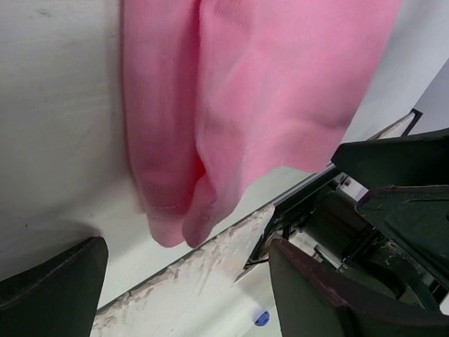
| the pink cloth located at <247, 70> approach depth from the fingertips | 2.7 centimetres |
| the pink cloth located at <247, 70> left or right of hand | right |
